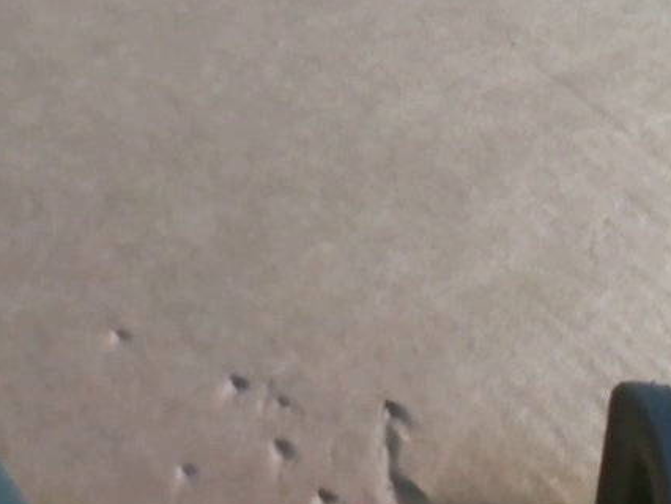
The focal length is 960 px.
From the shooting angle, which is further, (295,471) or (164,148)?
(164,148)

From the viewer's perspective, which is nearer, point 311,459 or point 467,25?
point 311,459

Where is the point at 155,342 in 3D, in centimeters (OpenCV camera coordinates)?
(-2.7, 1.3, 14.1)

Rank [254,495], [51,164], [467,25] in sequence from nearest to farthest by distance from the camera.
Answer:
[254,495], [51,164], [467,25]

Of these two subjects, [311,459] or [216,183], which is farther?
[216,183]

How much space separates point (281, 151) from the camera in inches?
6.63

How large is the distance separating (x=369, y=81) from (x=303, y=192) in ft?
0.107

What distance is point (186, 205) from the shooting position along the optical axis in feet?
0.519

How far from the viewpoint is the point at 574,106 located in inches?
7.34

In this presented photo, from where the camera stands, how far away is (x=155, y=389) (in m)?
0.136

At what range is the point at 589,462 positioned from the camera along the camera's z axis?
138 millimetres

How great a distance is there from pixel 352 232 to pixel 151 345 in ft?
0.128

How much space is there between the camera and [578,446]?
13.9cm

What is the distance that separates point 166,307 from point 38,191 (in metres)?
0.032

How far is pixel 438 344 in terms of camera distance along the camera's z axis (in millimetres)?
147

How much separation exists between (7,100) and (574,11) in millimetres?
117

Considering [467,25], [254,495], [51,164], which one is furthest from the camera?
[467,25]

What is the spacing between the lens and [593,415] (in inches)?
5.63

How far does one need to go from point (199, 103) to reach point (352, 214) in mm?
37

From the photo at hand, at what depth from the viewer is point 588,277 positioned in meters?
0.160

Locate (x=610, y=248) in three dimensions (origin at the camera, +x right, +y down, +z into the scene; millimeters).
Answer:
(47, -1, 164)

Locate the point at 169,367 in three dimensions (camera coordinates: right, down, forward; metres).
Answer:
(-0.024, 0.017, 0.139)

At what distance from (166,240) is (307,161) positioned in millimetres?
30
